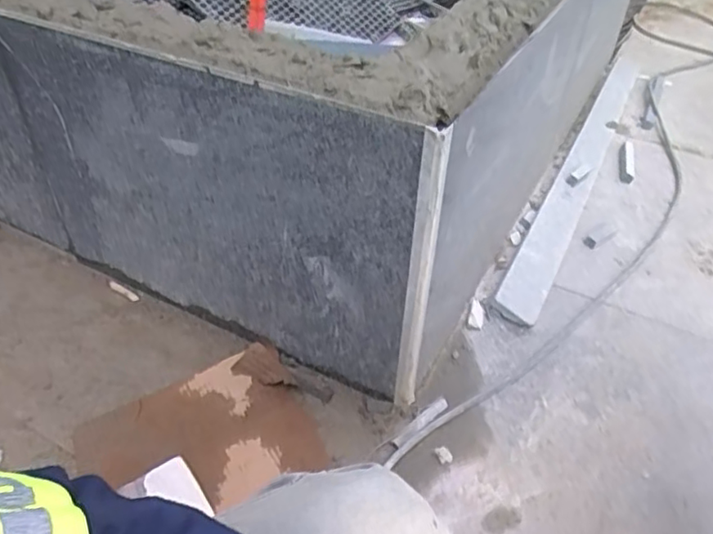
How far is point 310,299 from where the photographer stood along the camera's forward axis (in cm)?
72.4

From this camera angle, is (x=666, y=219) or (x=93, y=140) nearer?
(x=93, y=140)

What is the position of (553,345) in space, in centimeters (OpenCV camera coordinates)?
(29.0, 11.6, 86.5)

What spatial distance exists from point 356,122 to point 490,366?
1.437 feet

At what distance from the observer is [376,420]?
2.506ft

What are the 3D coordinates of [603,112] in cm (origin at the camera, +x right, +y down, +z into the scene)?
(59.2, -37.1, 141.0)

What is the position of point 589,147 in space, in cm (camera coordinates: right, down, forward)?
(50.4, -25.9, 127.2)

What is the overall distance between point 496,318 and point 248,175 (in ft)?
1.472

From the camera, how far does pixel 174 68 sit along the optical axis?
61.7 cm

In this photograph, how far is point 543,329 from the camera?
88.6 centimetres

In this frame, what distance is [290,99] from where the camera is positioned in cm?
56.9

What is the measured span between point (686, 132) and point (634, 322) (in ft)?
2.316

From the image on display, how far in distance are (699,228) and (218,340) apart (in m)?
0.893

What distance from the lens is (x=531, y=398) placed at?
796 millimetres

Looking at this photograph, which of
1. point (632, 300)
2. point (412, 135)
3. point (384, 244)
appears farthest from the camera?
point (632, 300)

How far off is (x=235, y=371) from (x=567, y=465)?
43.9 centimetres

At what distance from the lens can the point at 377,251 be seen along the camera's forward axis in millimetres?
624

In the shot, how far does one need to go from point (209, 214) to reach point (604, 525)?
588mm

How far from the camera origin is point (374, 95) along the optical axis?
582mm

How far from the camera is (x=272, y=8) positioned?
69.90 inches

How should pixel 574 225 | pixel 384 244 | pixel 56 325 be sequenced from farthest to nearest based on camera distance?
pixel 574 225, pixel 56 325, pixel 384 244

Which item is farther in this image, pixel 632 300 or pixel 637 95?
pixel 637 95

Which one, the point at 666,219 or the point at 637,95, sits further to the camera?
the point at 637,95
